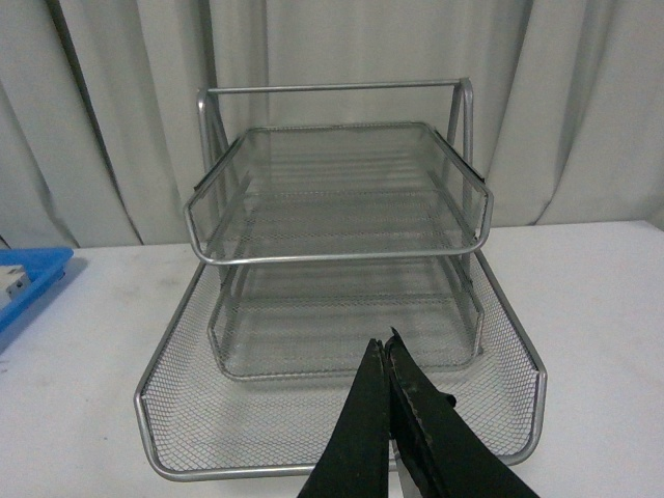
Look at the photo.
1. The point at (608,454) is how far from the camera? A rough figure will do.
35 cm
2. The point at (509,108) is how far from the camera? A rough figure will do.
58 cm
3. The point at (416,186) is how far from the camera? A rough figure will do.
65 cm
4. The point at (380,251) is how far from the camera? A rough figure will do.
33 cm
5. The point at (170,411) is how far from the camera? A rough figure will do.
27 cm
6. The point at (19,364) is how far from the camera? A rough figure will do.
47 cm
